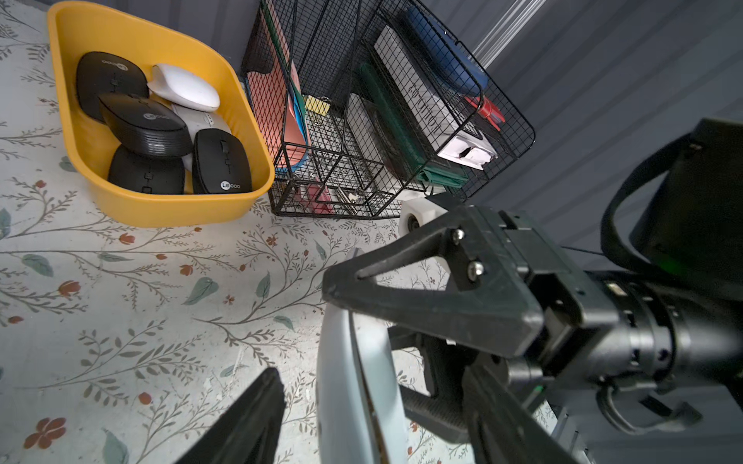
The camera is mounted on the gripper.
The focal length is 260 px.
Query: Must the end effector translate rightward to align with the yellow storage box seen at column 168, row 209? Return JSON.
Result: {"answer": false}
